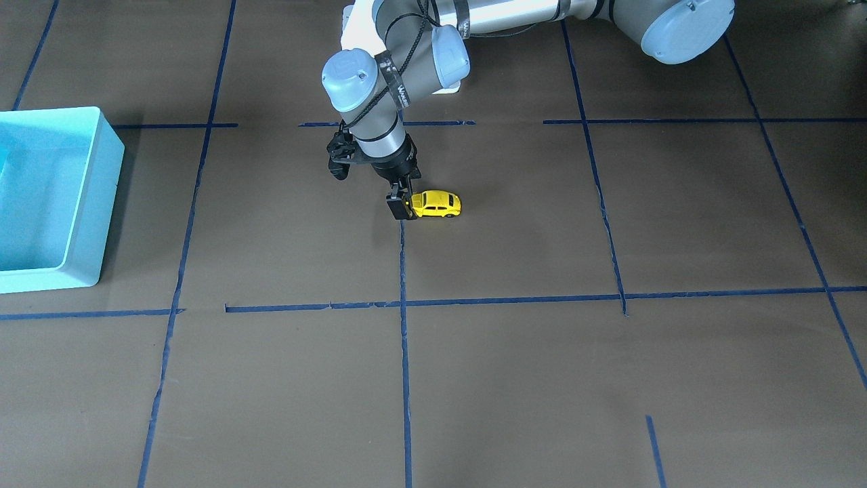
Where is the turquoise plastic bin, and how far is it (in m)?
(61, 169), 0.910 m
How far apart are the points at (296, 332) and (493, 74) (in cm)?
70.4
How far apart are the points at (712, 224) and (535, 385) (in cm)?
49.2
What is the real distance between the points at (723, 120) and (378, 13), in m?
0.79
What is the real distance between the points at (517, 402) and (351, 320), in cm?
31.4
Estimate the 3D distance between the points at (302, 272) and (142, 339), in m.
0.28
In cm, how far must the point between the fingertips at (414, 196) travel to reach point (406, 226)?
5.8
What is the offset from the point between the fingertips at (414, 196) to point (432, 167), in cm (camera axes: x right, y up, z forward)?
3.4, 6.5, 6.2
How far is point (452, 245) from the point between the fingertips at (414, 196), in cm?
11.9
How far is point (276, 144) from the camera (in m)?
0.96
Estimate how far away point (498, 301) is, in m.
0.85
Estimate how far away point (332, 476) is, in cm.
72.1
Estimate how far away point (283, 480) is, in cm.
71.2
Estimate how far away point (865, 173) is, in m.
1.00
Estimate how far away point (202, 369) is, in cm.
77.5
